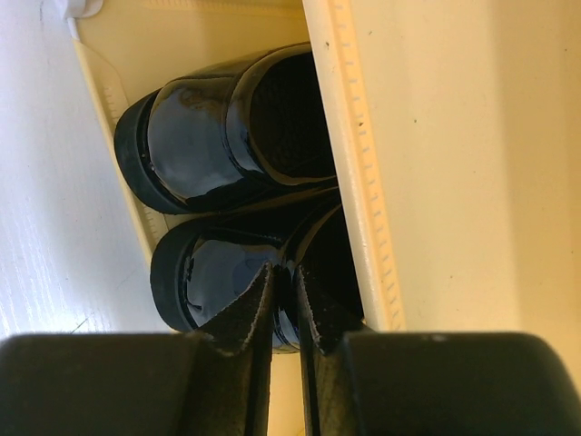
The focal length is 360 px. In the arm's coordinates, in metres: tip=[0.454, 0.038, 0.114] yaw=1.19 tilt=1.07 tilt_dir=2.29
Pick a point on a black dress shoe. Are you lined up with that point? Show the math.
Black dress shoe: pixel (231, 136)
Going straight down, the gripper lands at: (284, 268)
Gap right in the picture ≈ -0.026 m
Gap up in the picture ≈ 0.052 m
Picture right, in the arm's axes = (cos(yaw), sin(yaw)) = (cos(1.19), sin(1.19)) = (0.372, 0.928)
Picture up, in the arm's axes = (-sin(yaw), cos(yaw)) = (-0.928, 0.372)
Move = gap right × picture right + gap up × picture up = -0.026 × (0.372, 0.928) + 0.052 × (-0.928, 0.372) = (-0.058, -0.005) m
Goal = tip + move = (0.454, 0.038) + (-0.058, -0.005) = (0.396, 0.033) m
Length of the move = √((-0.058)² + (-0.005)²) = 0.058 m
Lined up (within 0.02 m)? 0.058 ≥ 0.02, so no
